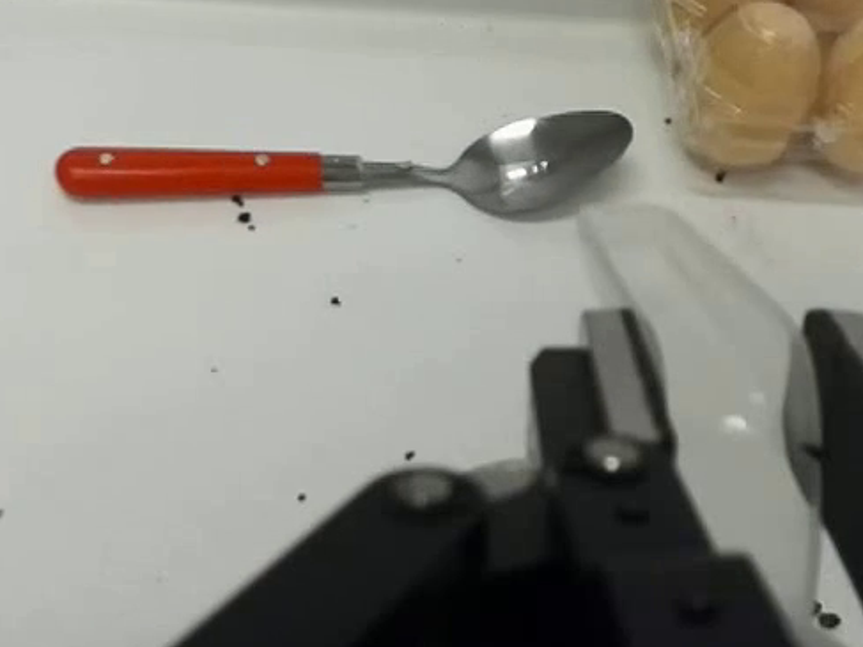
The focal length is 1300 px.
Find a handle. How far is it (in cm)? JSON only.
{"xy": [98, 172], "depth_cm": 41.1}
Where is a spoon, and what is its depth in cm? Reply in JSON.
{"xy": [530, 163], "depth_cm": 44.1}
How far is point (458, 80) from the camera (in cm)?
47.9
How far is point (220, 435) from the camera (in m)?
0.376
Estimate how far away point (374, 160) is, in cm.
44.9
